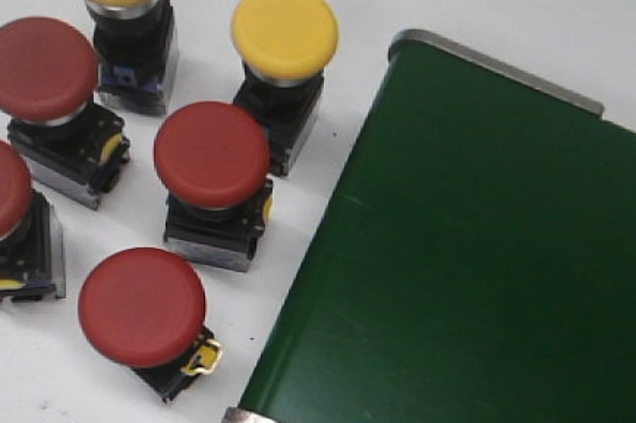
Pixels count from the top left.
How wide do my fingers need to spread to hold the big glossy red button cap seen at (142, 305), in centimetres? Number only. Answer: 3.7
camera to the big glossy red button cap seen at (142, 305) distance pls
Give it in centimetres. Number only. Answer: 22.1
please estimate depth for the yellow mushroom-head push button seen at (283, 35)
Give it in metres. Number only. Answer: 0.253
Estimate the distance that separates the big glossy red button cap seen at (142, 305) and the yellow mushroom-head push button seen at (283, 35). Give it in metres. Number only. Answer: 0.109
